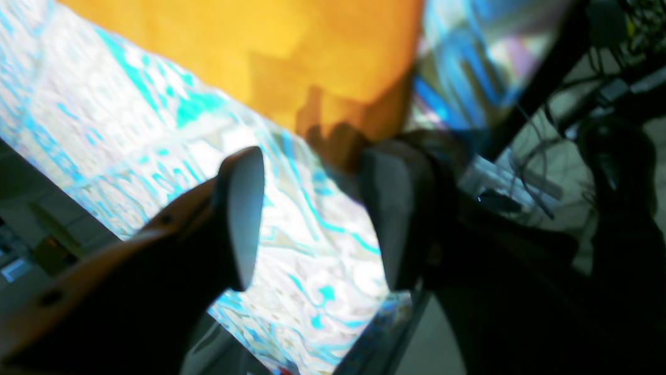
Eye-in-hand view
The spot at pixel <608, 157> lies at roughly 67.8 centimeters from the camera.
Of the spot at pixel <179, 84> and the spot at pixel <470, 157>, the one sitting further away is the spot at pixel <179, 84>.
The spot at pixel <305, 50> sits 11.5 centimeters from the camera.
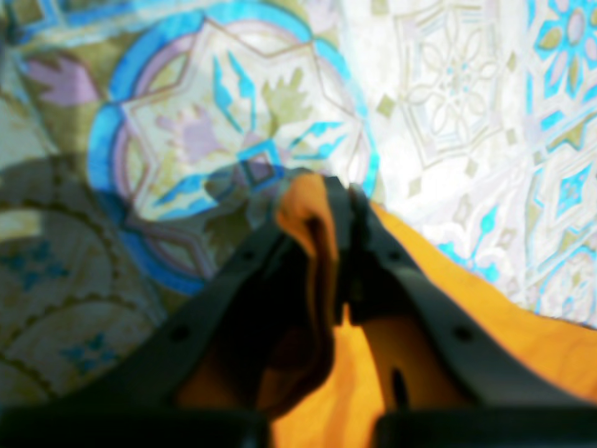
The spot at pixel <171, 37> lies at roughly 9.0 centimeters from the camera.
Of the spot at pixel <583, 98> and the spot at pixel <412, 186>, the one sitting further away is the spot at pixel <583, 98>.
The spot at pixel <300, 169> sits 11.3 centimeters from the camera.
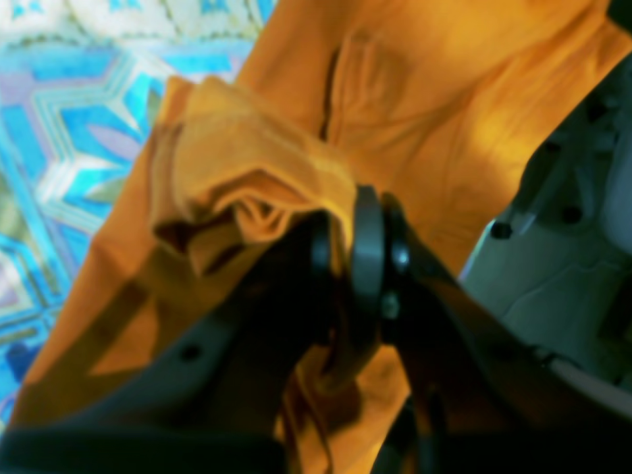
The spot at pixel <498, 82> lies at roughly 15.8 centimeters from the camera.
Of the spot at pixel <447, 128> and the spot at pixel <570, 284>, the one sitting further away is the spot at pixel <570, 284>.
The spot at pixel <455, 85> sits 14.9 centimeters from the camera.
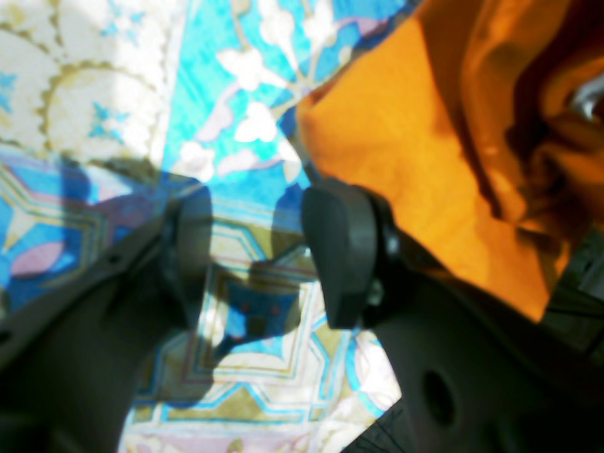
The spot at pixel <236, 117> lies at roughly 11.4 centimeters from the camera.
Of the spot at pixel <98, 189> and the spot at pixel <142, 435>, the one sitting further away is the spot at pixel <142, 435>.
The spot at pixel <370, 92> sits 11.6 centimeters from the camera.
